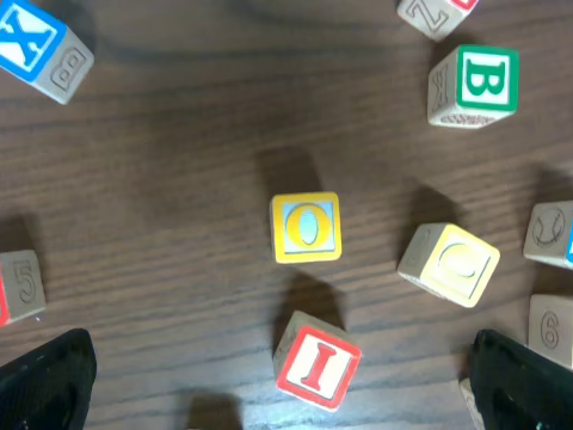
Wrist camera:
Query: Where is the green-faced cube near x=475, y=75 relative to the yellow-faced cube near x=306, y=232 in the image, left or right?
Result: Right
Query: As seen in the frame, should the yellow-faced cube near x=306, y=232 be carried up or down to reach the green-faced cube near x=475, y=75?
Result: Up
